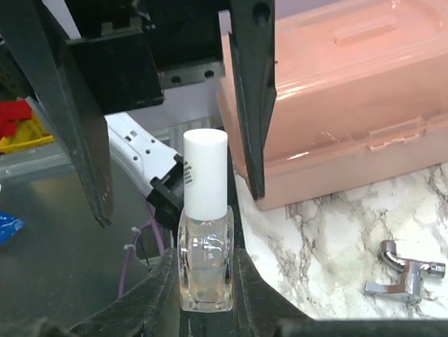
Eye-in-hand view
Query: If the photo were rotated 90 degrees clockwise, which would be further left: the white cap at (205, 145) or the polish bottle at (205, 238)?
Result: the polish bottle
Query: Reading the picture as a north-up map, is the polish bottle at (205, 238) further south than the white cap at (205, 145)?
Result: yes
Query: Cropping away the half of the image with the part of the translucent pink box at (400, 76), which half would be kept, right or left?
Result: left
